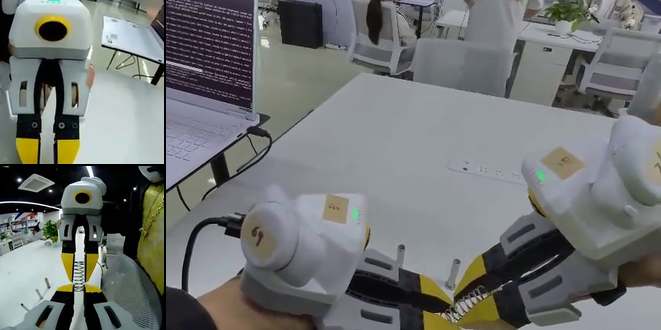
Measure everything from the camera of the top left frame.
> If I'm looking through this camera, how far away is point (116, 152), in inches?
It's roughly 13.0 in from the lens.
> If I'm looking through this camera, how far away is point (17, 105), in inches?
It's roughly 5.2 in from the lens.
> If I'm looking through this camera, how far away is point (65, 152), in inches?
It's roughly 4.8 in from the lens.
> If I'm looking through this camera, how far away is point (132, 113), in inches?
It's roughly 17.4 in from the lens.
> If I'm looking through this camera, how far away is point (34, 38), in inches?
It's roughly 4.9 in from the lens.
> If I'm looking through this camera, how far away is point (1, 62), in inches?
It's roughly 9.9 in from the lens.
